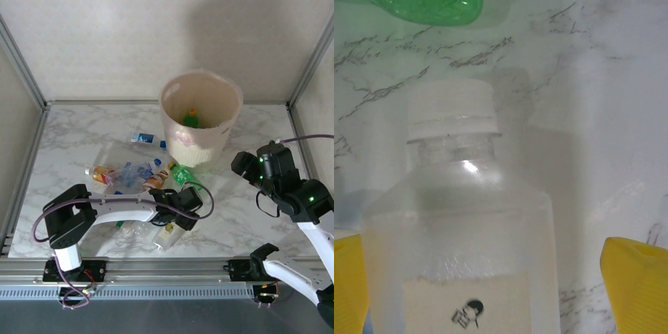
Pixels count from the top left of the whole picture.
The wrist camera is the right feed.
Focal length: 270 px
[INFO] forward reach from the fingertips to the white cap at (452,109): 13 mm
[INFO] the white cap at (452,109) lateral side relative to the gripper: left
